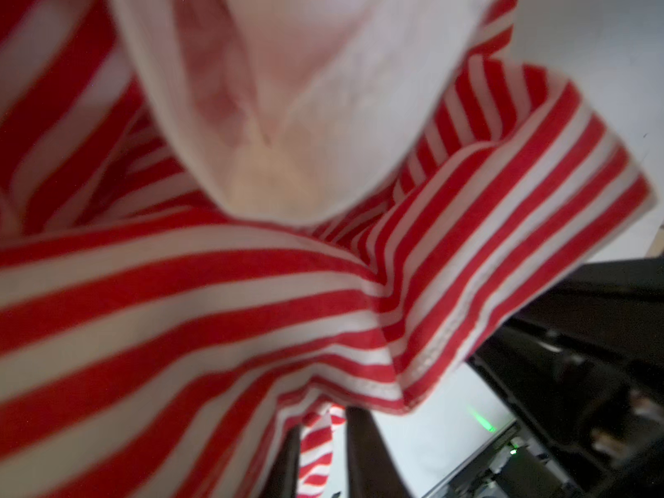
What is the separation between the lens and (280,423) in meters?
0.076

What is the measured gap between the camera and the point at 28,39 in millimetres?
49

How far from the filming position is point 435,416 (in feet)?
0.823

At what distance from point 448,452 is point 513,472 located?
142mm

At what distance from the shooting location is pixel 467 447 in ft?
1.087

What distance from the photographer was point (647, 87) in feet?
0.672

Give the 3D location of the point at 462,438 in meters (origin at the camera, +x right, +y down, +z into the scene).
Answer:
(0.143, 0.194, 0.309)

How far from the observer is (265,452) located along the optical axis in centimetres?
6.7

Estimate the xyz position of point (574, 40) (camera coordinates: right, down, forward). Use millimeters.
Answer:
(124, -100, 146)

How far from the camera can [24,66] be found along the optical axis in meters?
0.050

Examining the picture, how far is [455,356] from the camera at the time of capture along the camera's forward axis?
9.7 centimetres

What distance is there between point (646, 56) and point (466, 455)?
385mm

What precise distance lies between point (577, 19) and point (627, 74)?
80 mm

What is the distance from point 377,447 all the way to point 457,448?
32.4 centimetres

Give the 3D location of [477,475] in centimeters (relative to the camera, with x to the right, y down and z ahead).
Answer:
(18.6, 27.2, 36.4)

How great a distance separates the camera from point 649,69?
19.6 cm
